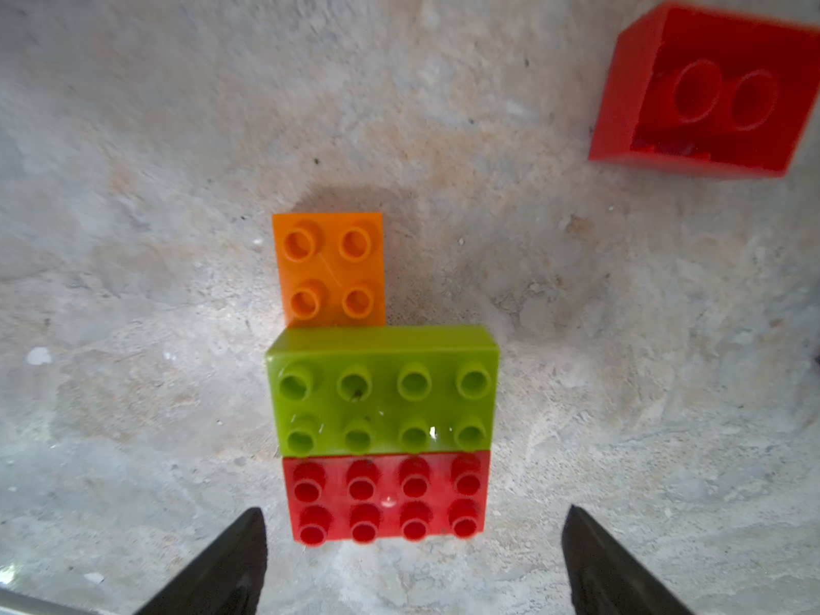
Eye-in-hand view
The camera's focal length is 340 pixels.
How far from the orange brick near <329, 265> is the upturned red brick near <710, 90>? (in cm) ~11.3 cm
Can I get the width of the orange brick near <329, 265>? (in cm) ~3.1 cm
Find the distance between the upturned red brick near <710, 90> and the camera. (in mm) ~92 mm
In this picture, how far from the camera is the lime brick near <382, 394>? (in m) ~0.098 m
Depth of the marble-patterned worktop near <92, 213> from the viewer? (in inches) ~4.5 in
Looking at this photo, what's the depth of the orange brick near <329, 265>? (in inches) ~4.1 in
